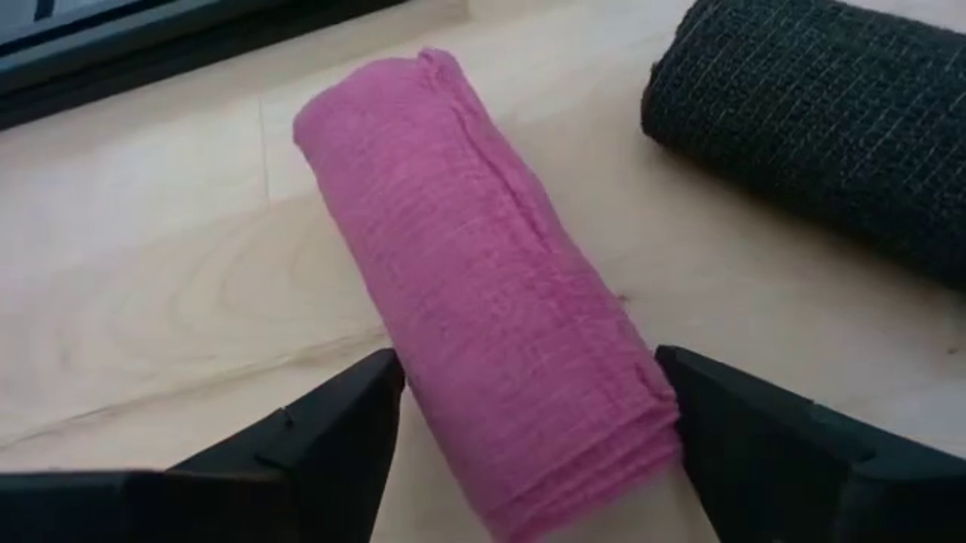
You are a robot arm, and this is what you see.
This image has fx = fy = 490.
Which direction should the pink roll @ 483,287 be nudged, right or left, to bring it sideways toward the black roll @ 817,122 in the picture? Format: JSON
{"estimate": "right"}
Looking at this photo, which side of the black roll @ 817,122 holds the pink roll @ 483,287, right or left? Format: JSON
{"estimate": "left"}
